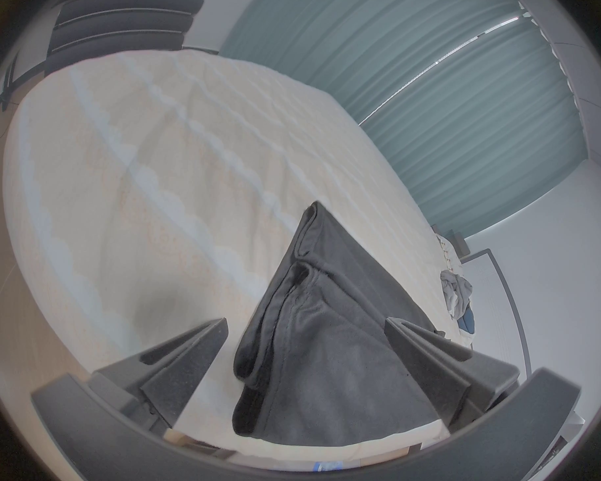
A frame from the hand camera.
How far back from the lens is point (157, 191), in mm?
94 mm

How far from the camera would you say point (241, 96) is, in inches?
8.3 in

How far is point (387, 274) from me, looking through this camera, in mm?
247 mm

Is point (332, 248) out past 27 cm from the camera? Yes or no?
no

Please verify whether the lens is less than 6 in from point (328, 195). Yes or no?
no

